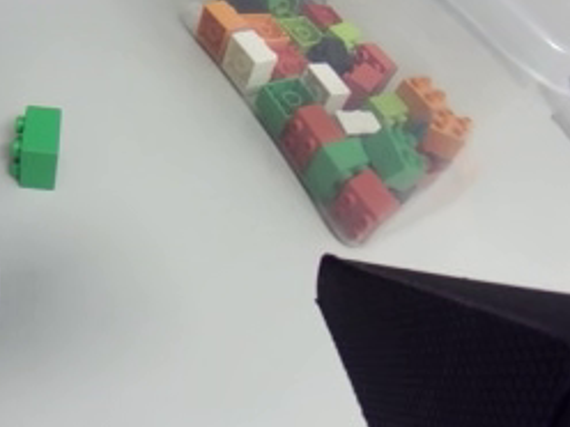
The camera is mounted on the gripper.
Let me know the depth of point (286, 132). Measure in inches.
12.9 in
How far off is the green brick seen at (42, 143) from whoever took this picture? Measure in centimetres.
23.2 cm
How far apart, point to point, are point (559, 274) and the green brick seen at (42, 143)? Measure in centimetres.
39.8 cm
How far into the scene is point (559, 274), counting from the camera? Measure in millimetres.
397 mm
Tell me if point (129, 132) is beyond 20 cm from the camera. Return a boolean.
true
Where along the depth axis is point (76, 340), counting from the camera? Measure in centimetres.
21.9 cm
